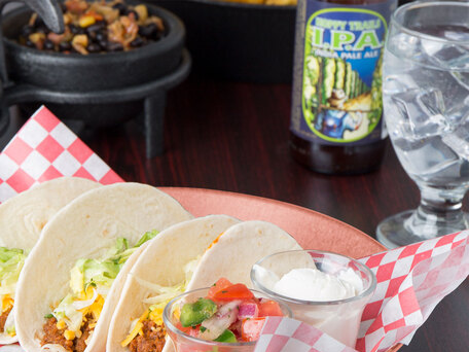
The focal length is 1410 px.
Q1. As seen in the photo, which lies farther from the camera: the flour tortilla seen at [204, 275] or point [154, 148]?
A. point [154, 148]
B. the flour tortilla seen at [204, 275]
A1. A.

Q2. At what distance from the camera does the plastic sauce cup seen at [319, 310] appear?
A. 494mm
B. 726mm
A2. B.

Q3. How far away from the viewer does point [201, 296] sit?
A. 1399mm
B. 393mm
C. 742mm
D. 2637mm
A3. C.

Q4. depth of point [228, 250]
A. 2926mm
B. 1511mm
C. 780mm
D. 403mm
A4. C.

